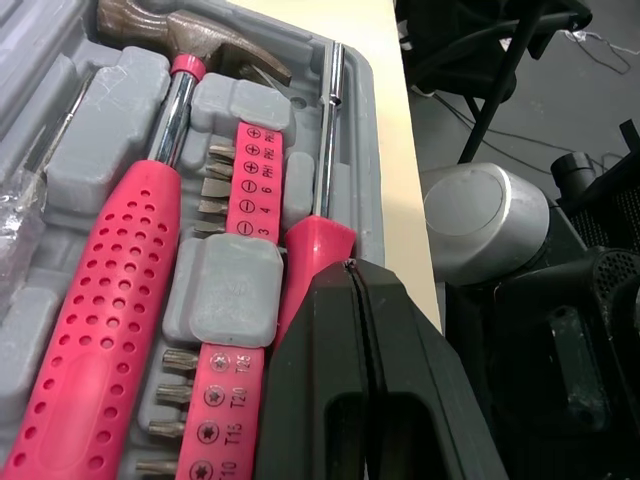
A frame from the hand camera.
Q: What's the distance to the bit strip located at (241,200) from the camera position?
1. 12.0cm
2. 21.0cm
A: 1
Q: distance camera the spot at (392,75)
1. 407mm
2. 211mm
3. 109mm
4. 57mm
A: 2
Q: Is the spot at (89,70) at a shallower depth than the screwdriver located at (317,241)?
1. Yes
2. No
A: 2
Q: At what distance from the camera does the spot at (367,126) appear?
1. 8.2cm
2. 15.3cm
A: 2
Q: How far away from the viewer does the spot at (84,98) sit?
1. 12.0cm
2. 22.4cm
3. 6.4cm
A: 1
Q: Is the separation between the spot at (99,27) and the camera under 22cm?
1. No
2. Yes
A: 2
